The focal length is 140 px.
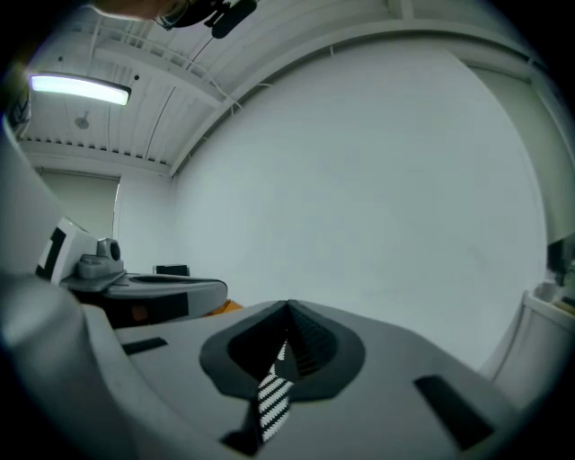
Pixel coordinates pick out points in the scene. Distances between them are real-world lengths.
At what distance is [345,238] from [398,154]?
468 millimetres

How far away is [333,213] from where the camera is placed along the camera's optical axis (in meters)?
0.638

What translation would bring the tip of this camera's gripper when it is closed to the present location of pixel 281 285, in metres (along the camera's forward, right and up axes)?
(0.671, -0.036, -0.275)

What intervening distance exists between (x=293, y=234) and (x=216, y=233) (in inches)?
29.33

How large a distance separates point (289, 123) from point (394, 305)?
1.176 meters

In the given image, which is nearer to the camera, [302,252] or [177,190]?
[302,252]

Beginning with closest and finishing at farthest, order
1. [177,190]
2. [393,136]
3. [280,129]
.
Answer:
1. [393,136]
2. [280,129]
3. [177,190]

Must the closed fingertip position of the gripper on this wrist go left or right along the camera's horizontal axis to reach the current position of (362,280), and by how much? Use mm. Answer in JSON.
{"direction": "right", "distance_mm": 346}

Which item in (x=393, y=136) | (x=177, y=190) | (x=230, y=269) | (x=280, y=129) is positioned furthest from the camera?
(x=177, y=190)

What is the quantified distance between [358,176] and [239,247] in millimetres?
879

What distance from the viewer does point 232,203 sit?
101.5 cm

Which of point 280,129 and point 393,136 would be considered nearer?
point 393,136

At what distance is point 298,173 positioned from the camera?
0.733 meters

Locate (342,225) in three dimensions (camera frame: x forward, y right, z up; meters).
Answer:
(0.616, 0.254, 0.020)

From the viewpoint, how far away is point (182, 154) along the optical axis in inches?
56.38

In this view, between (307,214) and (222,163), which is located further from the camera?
(222,163)

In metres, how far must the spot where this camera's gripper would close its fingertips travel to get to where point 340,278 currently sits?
0.596

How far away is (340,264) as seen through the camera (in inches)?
24.36

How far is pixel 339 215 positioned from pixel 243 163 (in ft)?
2.702

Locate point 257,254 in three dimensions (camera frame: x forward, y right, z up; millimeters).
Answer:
(877, -207, -162)

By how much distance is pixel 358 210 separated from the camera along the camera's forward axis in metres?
0.579

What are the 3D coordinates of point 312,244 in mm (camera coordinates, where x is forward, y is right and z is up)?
(693, 120, -75)

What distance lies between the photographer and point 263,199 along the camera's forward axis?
85.8cm

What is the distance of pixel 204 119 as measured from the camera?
115.6 cm

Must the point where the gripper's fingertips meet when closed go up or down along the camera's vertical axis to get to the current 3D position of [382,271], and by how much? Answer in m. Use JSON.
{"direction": "down", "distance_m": 0.131}

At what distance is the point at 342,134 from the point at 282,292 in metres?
0.947

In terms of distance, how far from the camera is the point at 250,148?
937 millimetres
